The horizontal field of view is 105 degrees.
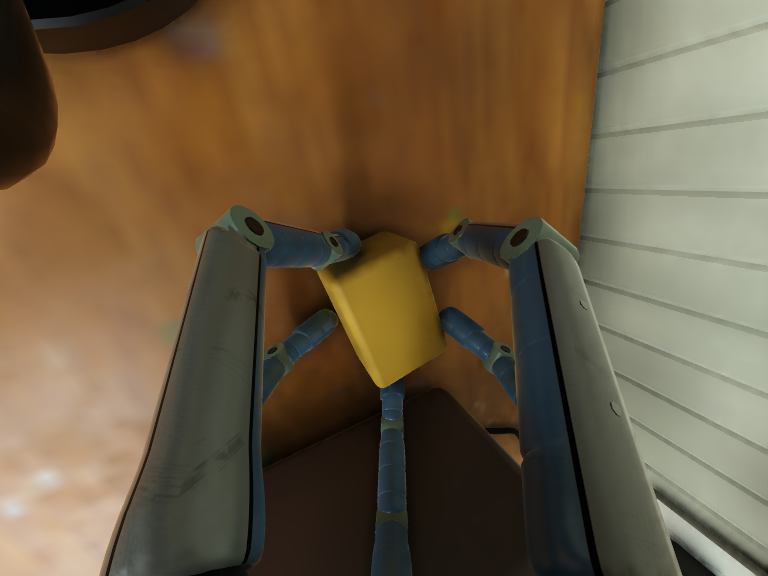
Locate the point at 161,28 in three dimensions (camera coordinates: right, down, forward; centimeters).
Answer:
(-8.7, -10.2, 11.7)

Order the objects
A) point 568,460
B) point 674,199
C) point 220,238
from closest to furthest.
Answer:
point 568,460, point 220,238, point 674,199

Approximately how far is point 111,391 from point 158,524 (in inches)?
6.59

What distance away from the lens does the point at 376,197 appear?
0.175m

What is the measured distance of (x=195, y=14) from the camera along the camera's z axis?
12.1 centimetres

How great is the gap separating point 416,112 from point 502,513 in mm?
214

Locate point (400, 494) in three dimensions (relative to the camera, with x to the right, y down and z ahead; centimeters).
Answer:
(0.8, 9.6, 13.8)

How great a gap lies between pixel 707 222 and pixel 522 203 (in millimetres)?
108

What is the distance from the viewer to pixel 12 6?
0.065 m

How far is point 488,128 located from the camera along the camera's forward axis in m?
0.191

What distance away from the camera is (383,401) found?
0.178 m

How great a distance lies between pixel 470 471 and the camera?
164mm

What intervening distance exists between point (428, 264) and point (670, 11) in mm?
210

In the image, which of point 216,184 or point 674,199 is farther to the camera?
point 674,199

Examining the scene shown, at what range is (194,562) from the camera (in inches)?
1.21

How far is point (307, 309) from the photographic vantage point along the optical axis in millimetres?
180

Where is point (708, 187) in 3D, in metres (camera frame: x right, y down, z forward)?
(0.199, -0.062, 0.182)

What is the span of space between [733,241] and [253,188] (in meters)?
0.278

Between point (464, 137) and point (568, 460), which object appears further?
point (464, 137)

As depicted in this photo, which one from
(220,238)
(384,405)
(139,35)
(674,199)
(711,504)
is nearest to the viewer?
(220,238)

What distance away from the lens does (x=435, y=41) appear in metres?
0.161

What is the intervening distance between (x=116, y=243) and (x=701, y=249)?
332 millimetres

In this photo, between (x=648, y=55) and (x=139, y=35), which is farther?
(x=648, y=55)
